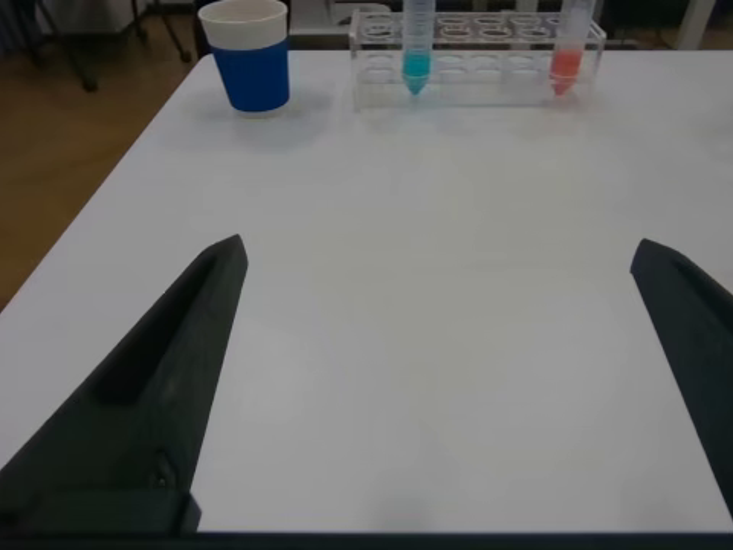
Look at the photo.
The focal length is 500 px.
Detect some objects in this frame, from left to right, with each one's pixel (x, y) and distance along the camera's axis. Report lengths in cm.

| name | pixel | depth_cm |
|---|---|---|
| blue and white paper cup | [248, 38] | 42.3 |
| tube with blue liquid | [410, 77] | 47.9 |
| clear plastic tube rack | [478, 58] | 51.5 |
| tube with red liquid | [570, 60] | 46.9 |

